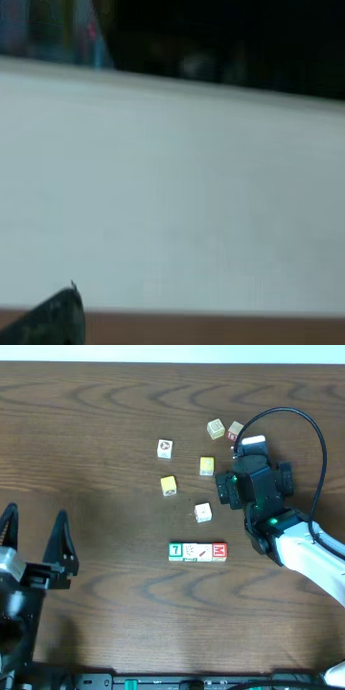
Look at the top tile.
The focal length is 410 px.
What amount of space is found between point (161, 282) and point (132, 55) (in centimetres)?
35.9

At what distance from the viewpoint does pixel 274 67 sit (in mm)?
628

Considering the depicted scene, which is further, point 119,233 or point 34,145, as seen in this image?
point 119,233

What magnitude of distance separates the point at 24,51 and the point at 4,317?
39.2 cm

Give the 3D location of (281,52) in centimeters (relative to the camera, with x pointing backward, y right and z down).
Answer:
(-62.4, 17.1, -18.9)

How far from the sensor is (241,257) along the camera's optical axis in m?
0.671

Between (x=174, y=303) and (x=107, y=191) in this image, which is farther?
(x=174, y=303)

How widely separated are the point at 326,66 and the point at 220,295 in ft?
1.369

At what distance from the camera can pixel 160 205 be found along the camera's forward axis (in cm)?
64.0

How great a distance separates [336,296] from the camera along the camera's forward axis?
2.305 ft

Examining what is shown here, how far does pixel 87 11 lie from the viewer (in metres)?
0.597

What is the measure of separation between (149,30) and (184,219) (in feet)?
0.951

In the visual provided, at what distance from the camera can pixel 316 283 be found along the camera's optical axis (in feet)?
2.275

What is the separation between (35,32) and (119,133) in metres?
0.183

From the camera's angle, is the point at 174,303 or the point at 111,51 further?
the point at 174,303

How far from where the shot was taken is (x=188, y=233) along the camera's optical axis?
65.5cm

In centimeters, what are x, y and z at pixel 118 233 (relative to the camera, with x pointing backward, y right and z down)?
(-64.9, -8.0, 9.4)

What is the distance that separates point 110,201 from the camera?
0.635 meters

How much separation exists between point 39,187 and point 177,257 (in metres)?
0.234

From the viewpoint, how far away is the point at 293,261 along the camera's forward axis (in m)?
0.678

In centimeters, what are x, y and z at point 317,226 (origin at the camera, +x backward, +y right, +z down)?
(-66.4, 24.5, 9.0)
